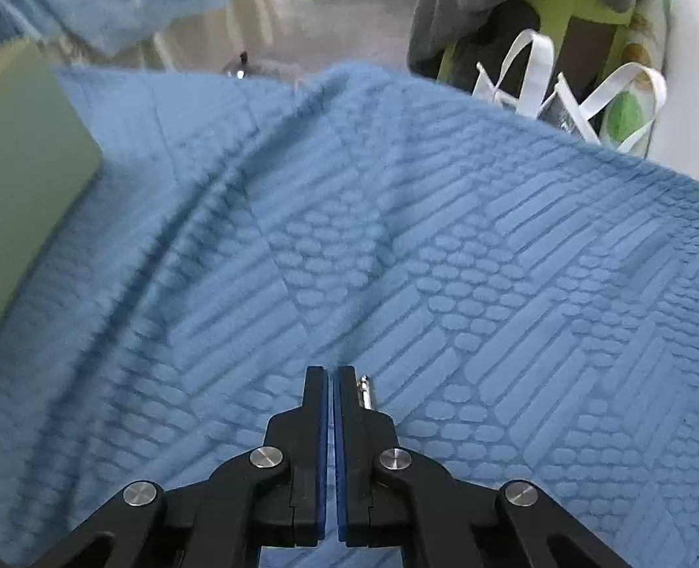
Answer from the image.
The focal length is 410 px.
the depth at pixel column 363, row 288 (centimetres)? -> Roughly 19.3 cm.
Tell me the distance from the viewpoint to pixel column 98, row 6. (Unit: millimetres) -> 358 mm.
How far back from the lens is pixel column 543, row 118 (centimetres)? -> Around 48.7 cm.
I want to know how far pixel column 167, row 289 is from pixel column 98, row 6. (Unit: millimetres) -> Around 470 mm, point to point.
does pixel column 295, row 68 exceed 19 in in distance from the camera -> Yes
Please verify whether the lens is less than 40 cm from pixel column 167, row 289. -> Yes
